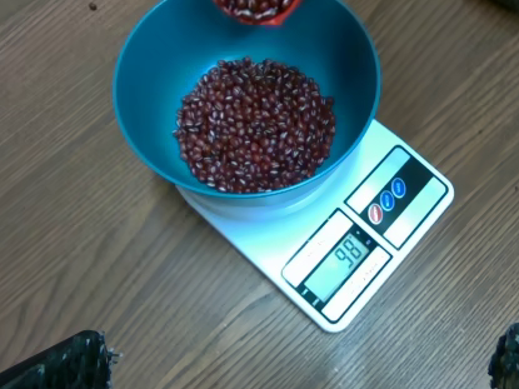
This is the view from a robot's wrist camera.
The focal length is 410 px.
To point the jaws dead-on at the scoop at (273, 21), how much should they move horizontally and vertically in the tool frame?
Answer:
1.9 cm to the left, 6.8 cm up
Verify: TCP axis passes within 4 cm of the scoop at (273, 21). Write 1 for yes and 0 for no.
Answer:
0
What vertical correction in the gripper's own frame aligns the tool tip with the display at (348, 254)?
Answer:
8.9 cm down
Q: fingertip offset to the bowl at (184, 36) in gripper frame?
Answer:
8.9 cm to the left, 5.7 cm up, 24.9 cm forward
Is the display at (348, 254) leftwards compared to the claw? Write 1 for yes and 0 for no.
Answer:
0
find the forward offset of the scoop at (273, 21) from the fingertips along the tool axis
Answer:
about 17.6 cm
